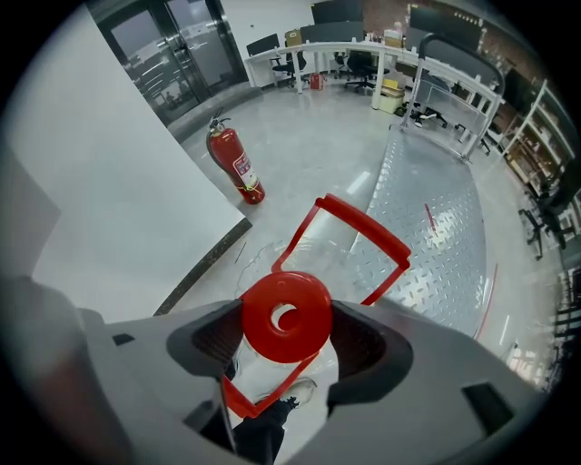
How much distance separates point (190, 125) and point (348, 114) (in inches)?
88.94

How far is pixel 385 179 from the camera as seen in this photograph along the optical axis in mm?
471

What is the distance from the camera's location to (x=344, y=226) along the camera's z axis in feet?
2.045

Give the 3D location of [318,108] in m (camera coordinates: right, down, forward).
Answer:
(0.333, -1.427, 1.199)

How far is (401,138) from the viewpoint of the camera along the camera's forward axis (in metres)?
0.562

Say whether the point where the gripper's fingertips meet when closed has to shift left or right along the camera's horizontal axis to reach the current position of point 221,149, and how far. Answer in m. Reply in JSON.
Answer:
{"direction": "left", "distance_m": 0.248}

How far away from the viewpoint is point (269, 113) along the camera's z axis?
1.317m

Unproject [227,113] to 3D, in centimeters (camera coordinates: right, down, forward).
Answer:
(-100.0, -200.0, 168.9)

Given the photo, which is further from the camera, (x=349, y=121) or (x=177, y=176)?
(x=349, y=121)

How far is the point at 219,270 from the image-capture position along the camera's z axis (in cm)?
65.9

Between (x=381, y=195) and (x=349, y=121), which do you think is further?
(x=349, y=121)

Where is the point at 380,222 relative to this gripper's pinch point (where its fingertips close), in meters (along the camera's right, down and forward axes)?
(0.316, -0.094, 0.301)

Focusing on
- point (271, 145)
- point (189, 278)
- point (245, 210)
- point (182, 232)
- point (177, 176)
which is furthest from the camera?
point (271, 145)

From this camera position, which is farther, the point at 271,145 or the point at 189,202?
the point at 271,145

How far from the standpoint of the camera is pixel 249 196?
0.705m

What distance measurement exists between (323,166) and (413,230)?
63.4 cm

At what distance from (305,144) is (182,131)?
2094 mm

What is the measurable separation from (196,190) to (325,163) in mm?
757

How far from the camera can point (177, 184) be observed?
0.344 m

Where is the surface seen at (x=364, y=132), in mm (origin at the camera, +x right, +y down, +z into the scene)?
(639, -869, 907)

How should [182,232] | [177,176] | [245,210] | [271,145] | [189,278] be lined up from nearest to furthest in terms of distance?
[177,176]
[182,232]
[189,278]
[245,210]
[271,145]

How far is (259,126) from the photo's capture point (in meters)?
1.196

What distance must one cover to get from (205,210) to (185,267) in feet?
1.007

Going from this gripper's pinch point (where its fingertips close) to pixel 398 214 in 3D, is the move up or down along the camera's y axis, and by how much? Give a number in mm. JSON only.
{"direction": "up", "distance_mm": 125}

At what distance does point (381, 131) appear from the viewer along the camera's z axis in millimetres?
890

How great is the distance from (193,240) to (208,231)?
0.239 feet

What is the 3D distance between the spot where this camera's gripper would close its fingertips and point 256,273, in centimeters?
54.8
